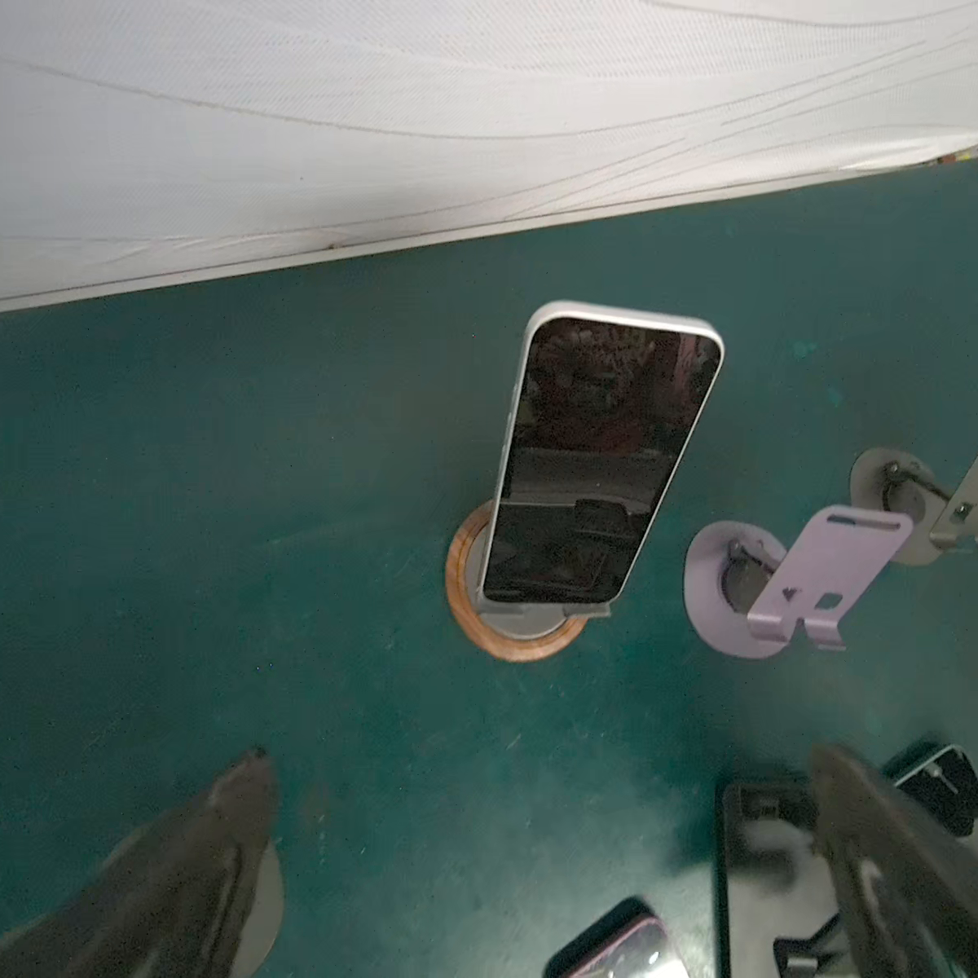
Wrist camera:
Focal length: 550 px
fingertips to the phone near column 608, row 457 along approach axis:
12.7cm
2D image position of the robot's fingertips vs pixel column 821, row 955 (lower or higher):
higher
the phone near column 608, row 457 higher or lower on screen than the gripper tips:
higher
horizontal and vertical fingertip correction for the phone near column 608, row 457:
right 2.7cm / up 0.0cm
